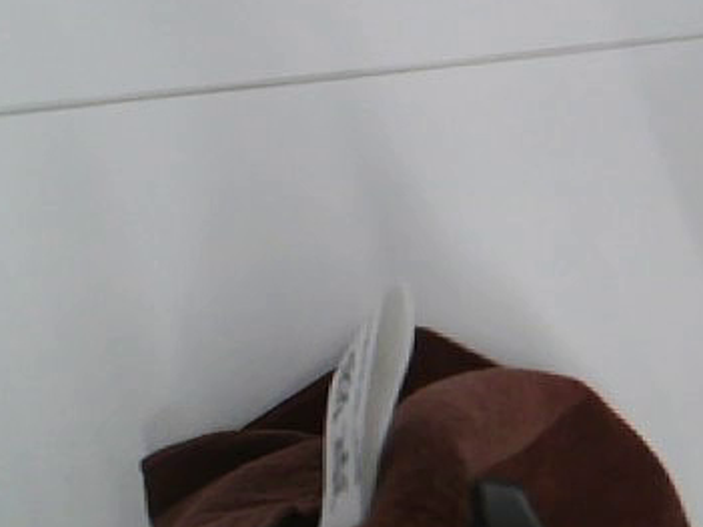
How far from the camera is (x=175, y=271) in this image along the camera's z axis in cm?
43.4

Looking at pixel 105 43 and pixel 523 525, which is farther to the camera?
pixel 105 43

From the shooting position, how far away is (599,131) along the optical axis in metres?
0.495

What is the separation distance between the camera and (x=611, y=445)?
0.431 metres

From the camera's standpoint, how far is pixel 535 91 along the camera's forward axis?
1.632 ft

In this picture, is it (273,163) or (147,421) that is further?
(273,163)

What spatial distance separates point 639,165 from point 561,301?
8.9 centimetres

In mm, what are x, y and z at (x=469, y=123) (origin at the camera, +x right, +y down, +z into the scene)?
(58, -69, 484)

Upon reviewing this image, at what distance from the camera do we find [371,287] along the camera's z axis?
0.446 metres

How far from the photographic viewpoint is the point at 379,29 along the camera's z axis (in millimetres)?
494

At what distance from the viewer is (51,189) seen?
1.438 ft

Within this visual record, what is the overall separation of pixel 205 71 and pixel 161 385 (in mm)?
149

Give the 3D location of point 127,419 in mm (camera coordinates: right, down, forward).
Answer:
(-90, 63, 409)

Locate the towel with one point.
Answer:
[479, 481]

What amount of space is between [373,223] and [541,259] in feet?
0.270

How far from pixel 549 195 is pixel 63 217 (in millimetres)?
222

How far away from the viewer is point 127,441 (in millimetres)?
406
